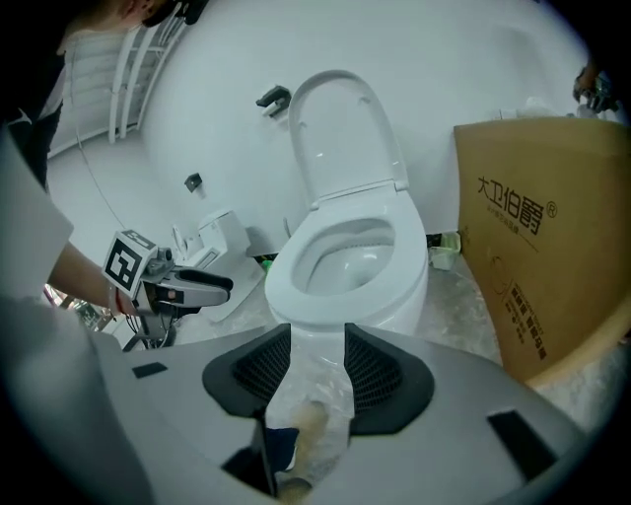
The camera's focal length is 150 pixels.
Find the distance between point (312,138) and the camera. Use inches. Return JSON. Answer: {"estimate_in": 20.2}
Is it the case that point (203,292) lies farther from the camera than point (211,218)? Return JSON. Answer: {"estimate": false}
What's the difference between how far point (266,229) is and how far point (408,369) is from the camera, in inches? Return JSON. Answer: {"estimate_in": 45.9}
In three-dimensional space, how far apart are point (328,232) and point (203,292), in inches? Return JSON. Answer: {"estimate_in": 15.1}
Along the viewing direction, how far away is point (304,154), in inches? Return JSON. Answer: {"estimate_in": 21.6}
Depth to point (328,232), please. Use inches. Return JSON. Answer: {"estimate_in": 18.9}
